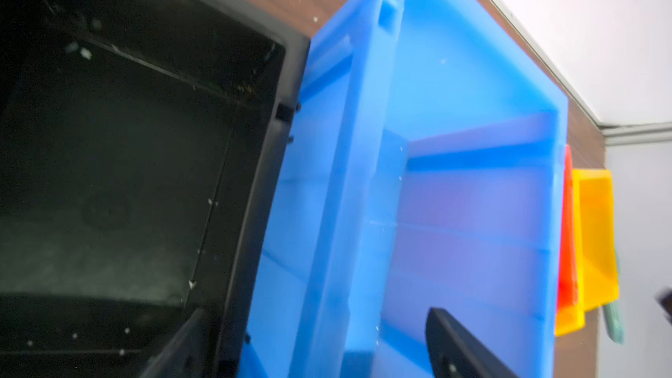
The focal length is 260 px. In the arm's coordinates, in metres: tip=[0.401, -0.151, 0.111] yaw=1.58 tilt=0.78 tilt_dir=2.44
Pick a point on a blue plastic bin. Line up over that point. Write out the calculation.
Blue plastic bin: at (415, 216)
Going straight down, the gripper lands at: (314, 313)
Offset right in the picture ≈ 0.142 m
Offset up in the picture ≈ 0.021 m
Picture right, in the arm's axes = (cos(yaw), sin(yaw)) = (cos(1.58), sin(1.58)) = (-0.009, 1.000)
Picture up, in the arm's axes = (-sin(yaw), cos(yaw)) = (-1.000, -0.009)
Move = offset right * picture right + offset up * picture up = 0.142 * (-0.009, 1.000) + 0.021 * (-1.000, -0.009) = (-0.022, 0.142) m
New position = tip + move = (0.401, -0.151) + (-0.022, 0.142) = (0.379, -0.009) m
Length of the move = sqrt((-0.022)^2 + 0.142^2) = 0.144 m
Lined up already (within 0.02 m)? 0.144 >= 0.02, so no
